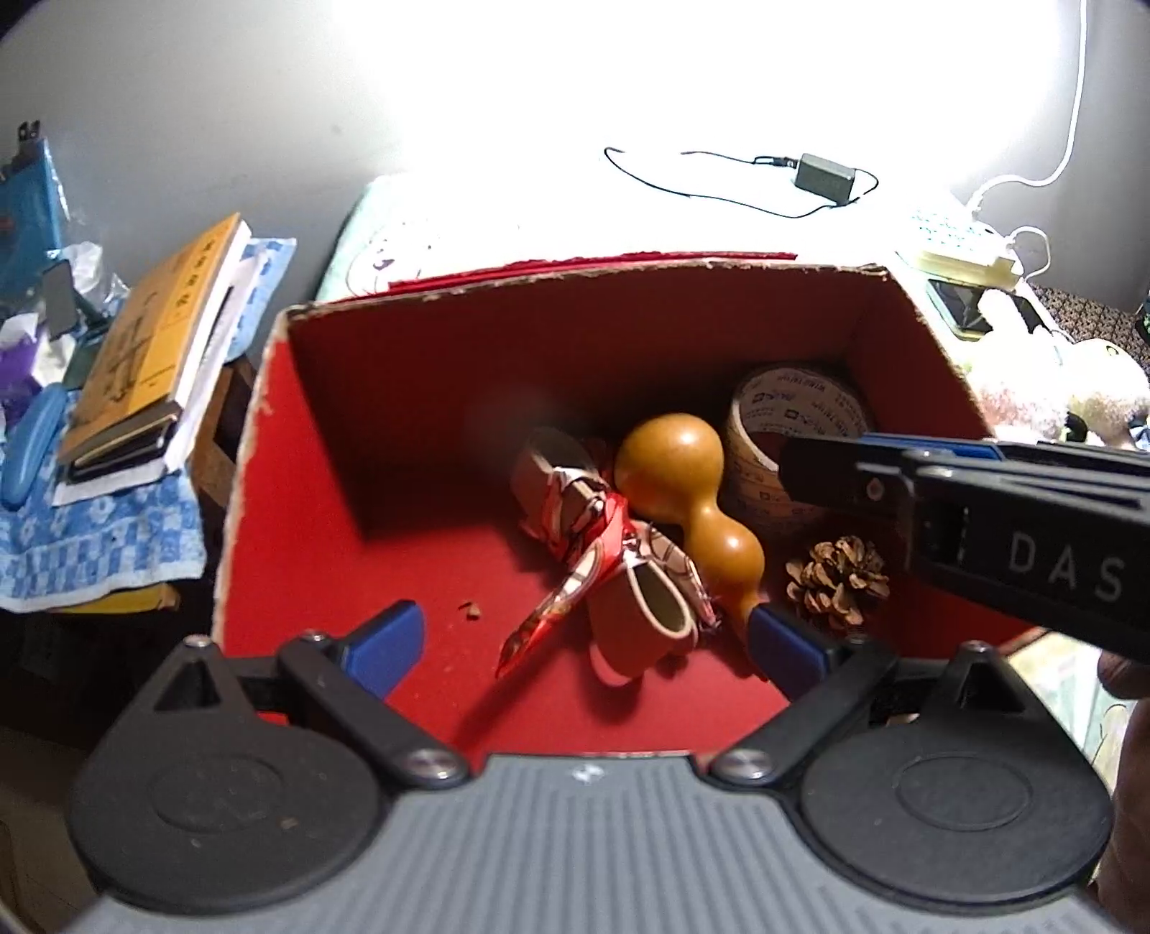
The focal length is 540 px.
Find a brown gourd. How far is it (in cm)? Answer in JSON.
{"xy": [668, 465], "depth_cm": 25.9}
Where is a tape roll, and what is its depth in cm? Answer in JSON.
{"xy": [776, 400], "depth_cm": 31.1}
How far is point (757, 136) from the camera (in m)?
0.544
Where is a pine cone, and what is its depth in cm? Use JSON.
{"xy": [840, 575], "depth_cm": 24.6}
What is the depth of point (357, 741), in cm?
6.4
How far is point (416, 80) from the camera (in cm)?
43.7
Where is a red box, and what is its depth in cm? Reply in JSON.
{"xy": [393, 410], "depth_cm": 26.4}
